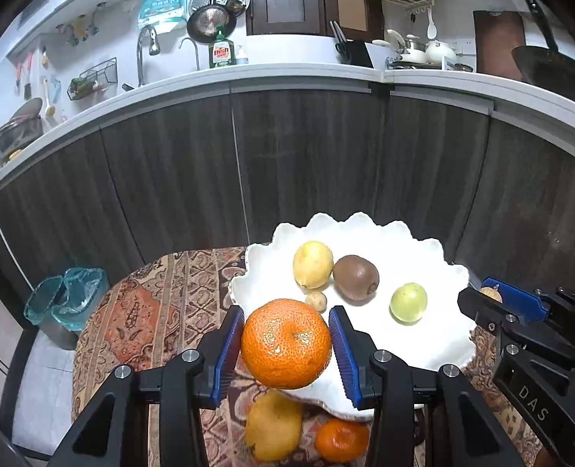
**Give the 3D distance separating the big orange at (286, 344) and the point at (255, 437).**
~0.127 m

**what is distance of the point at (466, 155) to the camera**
~0.353 m

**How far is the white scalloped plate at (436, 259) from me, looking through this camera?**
~0.277 m

